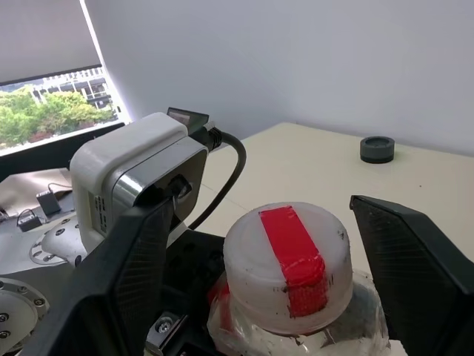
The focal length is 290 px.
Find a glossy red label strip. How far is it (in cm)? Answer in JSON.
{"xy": [301, 262], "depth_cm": 7.1}
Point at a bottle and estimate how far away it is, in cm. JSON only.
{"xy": [292, 298], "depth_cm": 6.9}
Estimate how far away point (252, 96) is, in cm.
88.1
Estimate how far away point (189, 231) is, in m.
0.142
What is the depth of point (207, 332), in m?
0.109
